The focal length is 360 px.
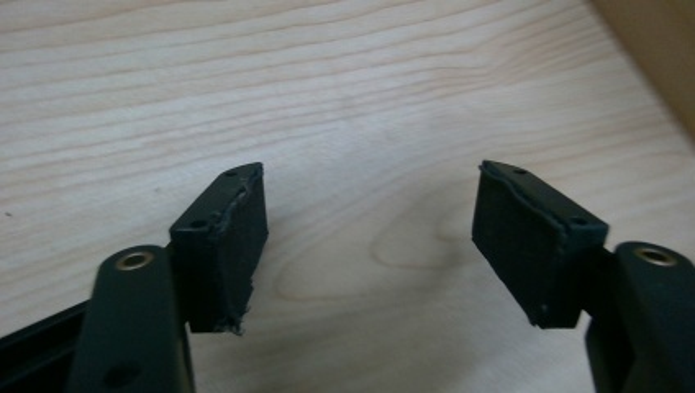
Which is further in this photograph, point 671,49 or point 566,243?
point 671,49

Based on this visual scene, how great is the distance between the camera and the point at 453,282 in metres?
0.106

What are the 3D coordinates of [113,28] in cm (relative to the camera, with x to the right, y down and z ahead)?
(-8.3, -6.0, 12.5)

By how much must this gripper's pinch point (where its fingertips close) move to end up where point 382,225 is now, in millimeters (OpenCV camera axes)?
(6, 13, 2)

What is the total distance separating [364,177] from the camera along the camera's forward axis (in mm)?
115

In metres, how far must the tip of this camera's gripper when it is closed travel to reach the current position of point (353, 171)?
0.009

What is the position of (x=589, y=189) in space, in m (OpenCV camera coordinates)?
(0.083, -0.003, 0.122)

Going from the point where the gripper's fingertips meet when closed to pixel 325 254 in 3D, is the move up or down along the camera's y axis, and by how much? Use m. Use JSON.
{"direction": "down", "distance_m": 0.022}

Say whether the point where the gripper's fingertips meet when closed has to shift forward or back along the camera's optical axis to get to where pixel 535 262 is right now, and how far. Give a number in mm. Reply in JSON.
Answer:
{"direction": "back", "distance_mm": 34}

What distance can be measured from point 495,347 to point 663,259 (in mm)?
51

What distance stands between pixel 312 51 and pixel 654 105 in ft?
0.441

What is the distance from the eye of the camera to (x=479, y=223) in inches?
3.90

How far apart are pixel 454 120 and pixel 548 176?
3.7cm

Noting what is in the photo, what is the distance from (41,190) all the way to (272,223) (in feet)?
0.222

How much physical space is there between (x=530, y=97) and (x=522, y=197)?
0.072m

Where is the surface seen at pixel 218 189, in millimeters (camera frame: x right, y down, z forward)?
(-29, -2, 81)

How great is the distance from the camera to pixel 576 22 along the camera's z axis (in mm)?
150

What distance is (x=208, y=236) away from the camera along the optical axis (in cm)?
6.5

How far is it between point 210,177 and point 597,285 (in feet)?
0.336

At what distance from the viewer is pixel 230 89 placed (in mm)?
121

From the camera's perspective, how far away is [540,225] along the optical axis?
0.073 meters

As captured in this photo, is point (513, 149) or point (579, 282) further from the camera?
point (513, 149)

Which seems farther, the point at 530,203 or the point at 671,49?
the point at 671,49

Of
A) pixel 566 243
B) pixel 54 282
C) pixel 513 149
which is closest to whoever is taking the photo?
pixel 566 243

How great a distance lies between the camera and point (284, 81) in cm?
12.5

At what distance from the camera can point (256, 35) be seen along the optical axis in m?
0.131

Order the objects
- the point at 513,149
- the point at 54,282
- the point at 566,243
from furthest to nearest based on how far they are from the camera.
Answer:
the point at 513,149, the point at 54,282, the point at 566,243
